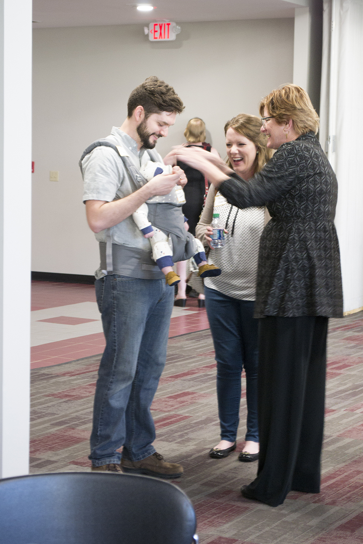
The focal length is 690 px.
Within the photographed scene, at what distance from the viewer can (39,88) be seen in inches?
381

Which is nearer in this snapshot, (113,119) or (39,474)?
(39,474)

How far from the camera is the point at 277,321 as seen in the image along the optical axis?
265cm

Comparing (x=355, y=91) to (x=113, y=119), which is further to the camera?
(x=113, y=119)

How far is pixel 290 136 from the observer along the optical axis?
2666 millimetres

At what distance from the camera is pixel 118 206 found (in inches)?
98.9

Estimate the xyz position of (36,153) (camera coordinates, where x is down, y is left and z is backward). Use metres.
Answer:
(-1.69, 2.07, -9.84)

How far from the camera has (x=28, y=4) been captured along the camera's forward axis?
2.43m

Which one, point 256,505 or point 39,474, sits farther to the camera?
point 256,505

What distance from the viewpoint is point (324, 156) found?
263 cm

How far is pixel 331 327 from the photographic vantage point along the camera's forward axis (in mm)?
6832

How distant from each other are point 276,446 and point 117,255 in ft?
3.17

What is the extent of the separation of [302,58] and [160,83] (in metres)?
5.14

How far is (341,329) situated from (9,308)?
483 centimetres

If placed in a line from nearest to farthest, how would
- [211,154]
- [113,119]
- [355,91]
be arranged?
1. [211,154]
2. [355,91]
3. [113,119]

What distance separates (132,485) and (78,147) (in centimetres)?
871

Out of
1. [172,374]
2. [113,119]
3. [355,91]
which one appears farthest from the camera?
[113,119]

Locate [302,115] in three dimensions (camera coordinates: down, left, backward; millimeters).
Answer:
(-593, -461, -2627)

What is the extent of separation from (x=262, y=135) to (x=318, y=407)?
126 cm

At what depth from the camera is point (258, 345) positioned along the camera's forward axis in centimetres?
282

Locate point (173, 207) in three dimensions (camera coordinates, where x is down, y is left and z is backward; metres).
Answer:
(-0.26, 0.03, -2.79)

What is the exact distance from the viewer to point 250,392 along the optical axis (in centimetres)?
327

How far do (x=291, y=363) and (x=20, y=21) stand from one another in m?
1.59
